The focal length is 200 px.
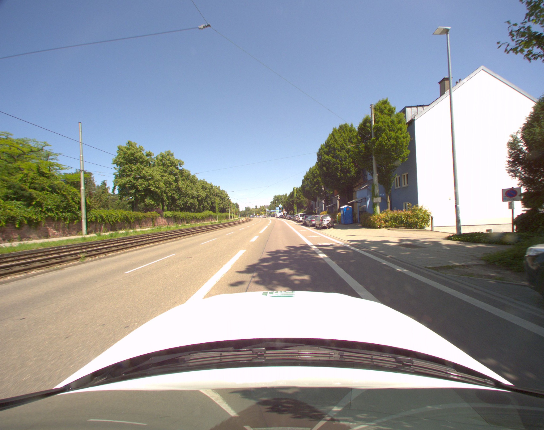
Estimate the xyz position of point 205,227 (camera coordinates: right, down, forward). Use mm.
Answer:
(-11307, 2160, 32934)

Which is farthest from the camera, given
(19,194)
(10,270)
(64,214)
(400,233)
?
(64,214)

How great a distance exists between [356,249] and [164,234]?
19.6 meters

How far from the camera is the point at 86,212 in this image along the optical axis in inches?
874

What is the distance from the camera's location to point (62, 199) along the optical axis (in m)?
19.3

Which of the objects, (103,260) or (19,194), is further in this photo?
(19,194)

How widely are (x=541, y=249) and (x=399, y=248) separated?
544cm

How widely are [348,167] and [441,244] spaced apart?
1850 centimetres

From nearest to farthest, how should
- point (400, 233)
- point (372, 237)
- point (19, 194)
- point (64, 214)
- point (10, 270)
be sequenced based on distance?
point (10, 270) < point (372, 237) < point (400, 233) < point (19, 194) < point (64, 214)

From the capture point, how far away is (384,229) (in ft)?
53.2

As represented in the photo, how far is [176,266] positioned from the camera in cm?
659

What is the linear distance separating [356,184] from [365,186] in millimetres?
5276

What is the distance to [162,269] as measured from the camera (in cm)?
631

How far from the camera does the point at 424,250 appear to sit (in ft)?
25.8

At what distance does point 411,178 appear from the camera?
60.3 ft

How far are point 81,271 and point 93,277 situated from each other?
1.40 m

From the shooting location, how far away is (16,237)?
15964 mm

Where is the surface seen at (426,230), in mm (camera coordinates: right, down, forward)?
(11703, 1284, 15826)

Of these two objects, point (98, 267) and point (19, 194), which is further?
point (19, 194)

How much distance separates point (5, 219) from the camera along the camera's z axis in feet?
49.5

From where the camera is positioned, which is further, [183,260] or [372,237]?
[372,237]

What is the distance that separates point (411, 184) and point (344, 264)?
16.4 metres

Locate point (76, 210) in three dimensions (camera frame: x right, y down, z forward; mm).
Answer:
(-20639, -321, 21037)
